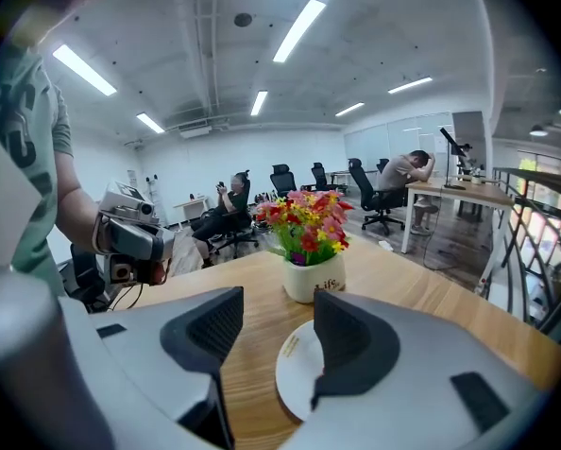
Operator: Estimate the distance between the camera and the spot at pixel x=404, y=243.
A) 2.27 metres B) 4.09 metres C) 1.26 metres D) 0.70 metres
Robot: C
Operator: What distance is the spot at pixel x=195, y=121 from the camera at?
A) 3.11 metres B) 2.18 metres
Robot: A
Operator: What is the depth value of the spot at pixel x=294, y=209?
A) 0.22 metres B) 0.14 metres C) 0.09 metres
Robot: A
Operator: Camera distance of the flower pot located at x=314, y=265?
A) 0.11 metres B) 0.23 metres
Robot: B
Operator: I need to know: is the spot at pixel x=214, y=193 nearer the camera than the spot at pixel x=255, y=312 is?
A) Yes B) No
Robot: B
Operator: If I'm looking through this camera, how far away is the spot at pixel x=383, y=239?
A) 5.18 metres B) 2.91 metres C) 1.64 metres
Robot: C
